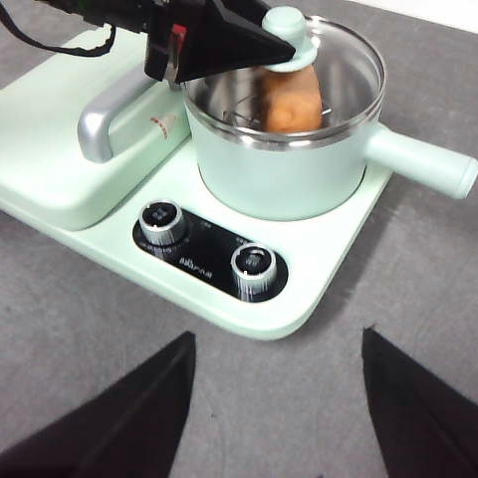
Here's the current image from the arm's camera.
The remaining forward travel before the fingers are even with the orange-brown potato is 25.2 cm.
The sideways correction needed to align the end effector with the orange-brown potato is 1.0 cm right.
The end-effector-frame vertical offset from the gripper line to the orange-brown potato comes out to 4.5 cm up.
